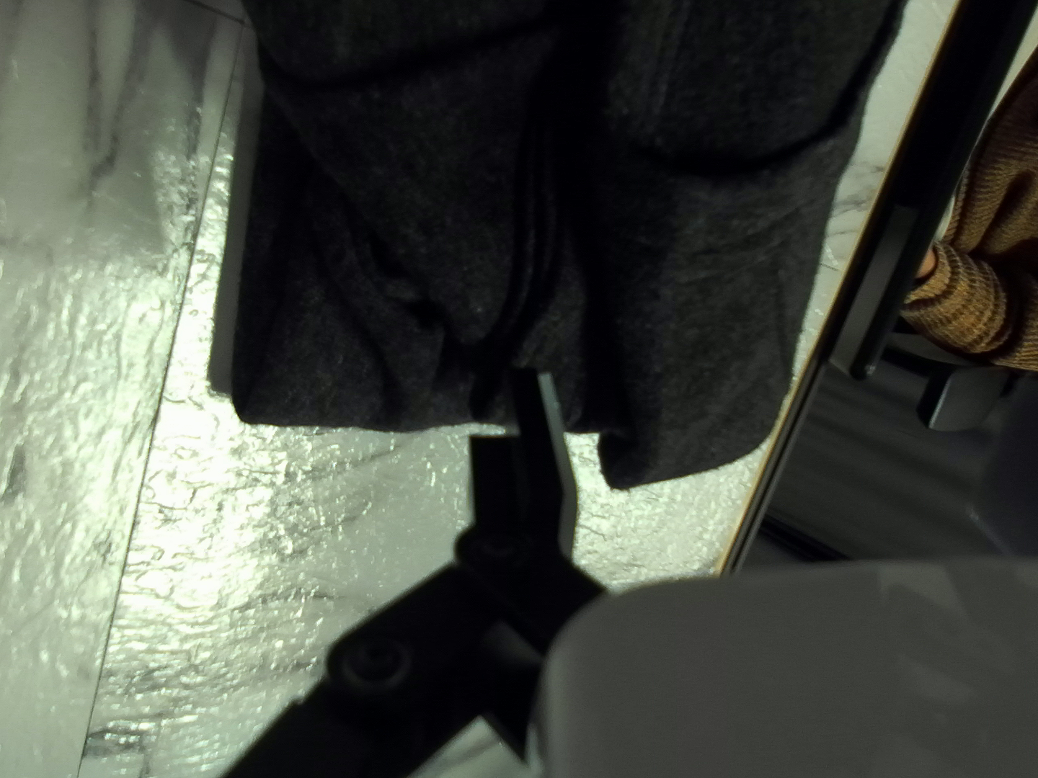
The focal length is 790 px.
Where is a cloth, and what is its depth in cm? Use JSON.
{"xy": [550, 168], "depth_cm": 17.0}
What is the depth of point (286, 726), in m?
0.092
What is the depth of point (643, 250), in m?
0.171
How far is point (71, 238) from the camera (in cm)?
16.6
